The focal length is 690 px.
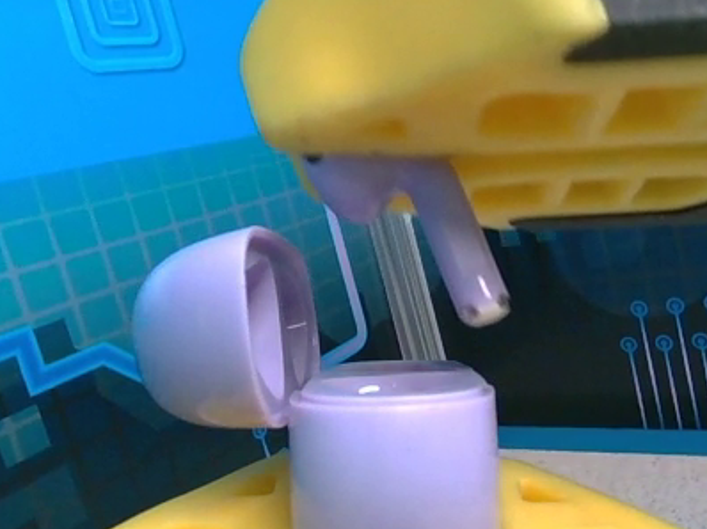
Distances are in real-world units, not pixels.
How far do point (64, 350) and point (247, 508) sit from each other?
51.4 cm

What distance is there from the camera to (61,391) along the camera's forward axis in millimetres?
535

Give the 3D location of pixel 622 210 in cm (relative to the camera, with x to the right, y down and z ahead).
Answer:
(3.8, -0.8, 9.5)

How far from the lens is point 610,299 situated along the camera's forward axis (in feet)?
2.370

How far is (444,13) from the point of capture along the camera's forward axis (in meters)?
0.058

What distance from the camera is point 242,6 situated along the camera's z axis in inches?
28.51

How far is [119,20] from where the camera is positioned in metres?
0.612

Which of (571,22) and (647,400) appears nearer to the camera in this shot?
(571,22)

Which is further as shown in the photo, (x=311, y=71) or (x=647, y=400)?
(x=647, y=400)

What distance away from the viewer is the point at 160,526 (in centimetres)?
7.2

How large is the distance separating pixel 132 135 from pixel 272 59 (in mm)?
571

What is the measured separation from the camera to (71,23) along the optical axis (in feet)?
1.892

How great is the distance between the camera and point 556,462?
0.708 metres

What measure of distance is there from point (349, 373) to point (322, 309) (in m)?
0.695

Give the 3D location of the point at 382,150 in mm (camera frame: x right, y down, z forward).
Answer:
(3, -12, 73)

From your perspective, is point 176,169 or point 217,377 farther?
point 176,169

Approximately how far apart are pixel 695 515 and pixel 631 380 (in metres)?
0.196

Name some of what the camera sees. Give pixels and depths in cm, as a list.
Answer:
- lilac charging case [393,503]: 5.8 cm
- lilac earbud [459,245]: 7.6 cm
